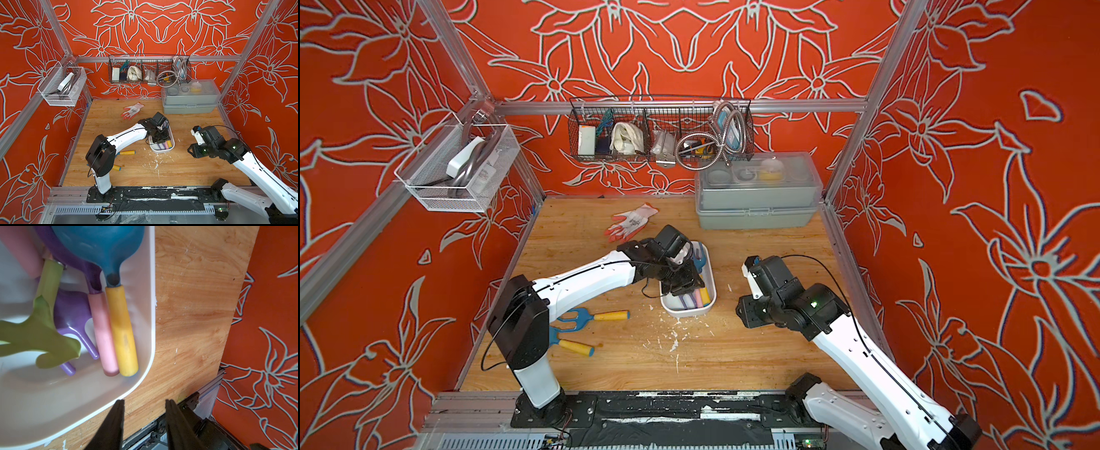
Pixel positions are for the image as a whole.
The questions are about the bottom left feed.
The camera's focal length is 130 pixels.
is the shallow white plastic storage box at (20, 410) more distant from the lens than the surface at (37, 304)
Write 1 for yes and 0 for no. -> 1
For the surface at (278, 384) and the green pasta server at (35, 340), whose distance to the camera is larger? -> surface at (278, 384)
The pronged hand fork at (70, 311) vs the rounded trowel at (102, 247), which is nearer the lens? -> rounded trowel
Tell me how far into the scene the surface at (45, 258) sits, measured from the camera. I need it in inches. A rough figure will do. -> 4
Between the surface at (29, 388) and the surface at (281, 270), which is further from where the shot was taken? -> surface at (281, 270)
Which object lies further away from the lens, the surface at (251, 431) or the surface at (279, 289)? -> surface at (251, 431)
What is the distance between the pronged hand fork at (70, 311) and the shallow white plastic storage box at (20, 410), measured point to point? I need it in inches. A rough figure will do. -> 4
Taking depth into account, what's the distance between the green pasta server at (35, 340) and the rounded trowel at (102, 247)? I need it in inches. A rough figure will do. -> 3
